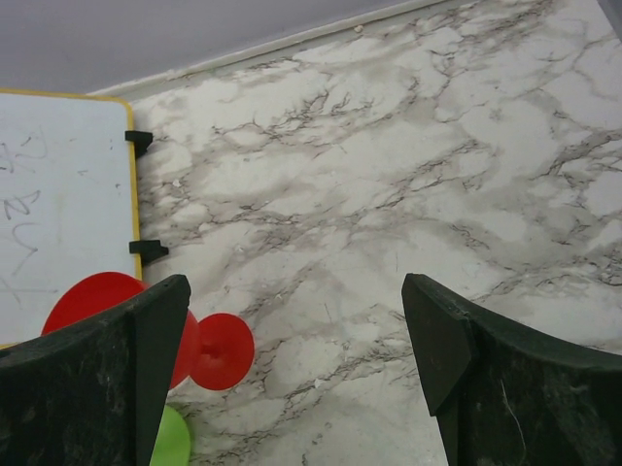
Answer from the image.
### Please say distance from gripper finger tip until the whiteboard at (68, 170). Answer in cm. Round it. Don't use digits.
thirty-nine centimetres

